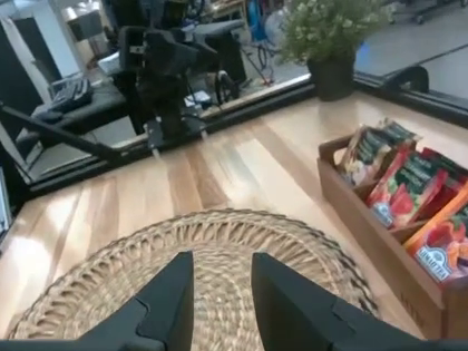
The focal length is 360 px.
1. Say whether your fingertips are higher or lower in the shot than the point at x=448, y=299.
In the shot, the fingertips appear higher than the point at x=448, y=299.
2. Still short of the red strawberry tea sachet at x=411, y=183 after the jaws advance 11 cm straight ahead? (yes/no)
Yes.
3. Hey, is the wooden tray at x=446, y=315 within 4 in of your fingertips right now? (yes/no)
No.
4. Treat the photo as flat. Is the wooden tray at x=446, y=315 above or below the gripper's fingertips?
In the photo, the wooden tray at x=446, y=315 is below the gripper's fingertips.
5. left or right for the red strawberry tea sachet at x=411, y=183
I'm going with right.
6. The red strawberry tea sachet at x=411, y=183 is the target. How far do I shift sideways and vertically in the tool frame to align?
The gripper should go 17.9 cm right and 3.7 cm down.
